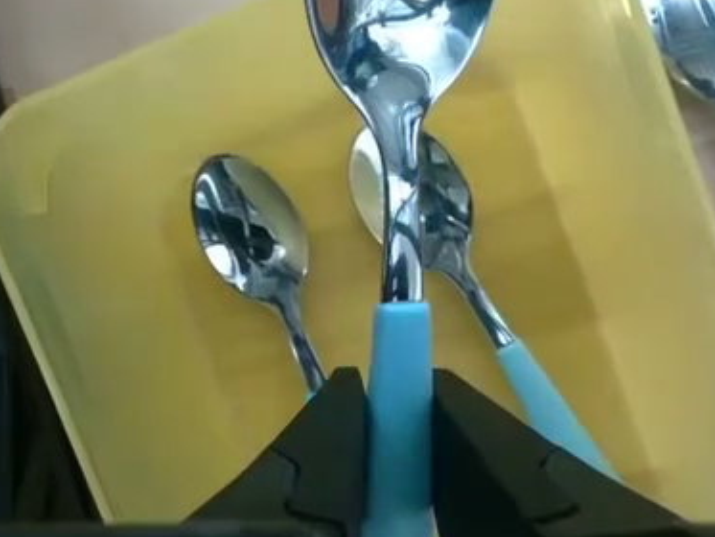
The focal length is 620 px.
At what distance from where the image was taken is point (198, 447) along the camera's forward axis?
0.601 feet

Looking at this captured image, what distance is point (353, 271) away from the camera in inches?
6.99

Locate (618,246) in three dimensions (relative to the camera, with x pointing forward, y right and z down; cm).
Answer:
(17.2, 7.1, -0.6)

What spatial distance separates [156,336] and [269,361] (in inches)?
1.38

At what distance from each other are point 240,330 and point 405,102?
11.0 centimetres

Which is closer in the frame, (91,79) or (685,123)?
(91,79)

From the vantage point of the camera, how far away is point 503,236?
0.17 m

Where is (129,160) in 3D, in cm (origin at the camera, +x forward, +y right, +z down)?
(18.0, -6.7, -3.2)

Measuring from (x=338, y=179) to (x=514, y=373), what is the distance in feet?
0.24

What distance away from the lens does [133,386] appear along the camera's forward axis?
0.606ft

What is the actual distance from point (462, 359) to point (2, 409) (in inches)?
4.86

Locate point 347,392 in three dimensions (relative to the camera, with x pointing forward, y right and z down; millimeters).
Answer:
(93, -1, 19)

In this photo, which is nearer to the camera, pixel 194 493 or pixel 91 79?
pixel 91 79

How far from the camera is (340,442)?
0.07m

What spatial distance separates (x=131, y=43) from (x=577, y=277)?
142 mm

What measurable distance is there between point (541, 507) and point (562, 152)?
12.9 cm

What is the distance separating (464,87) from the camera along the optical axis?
17.2 cm

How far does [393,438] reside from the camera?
0.281 feet

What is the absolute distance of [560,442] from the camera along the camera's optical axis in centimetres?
17.1

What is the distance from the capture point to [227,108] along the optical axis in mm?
177

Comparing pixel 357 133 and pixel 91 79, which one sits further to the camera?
pixel 357 133
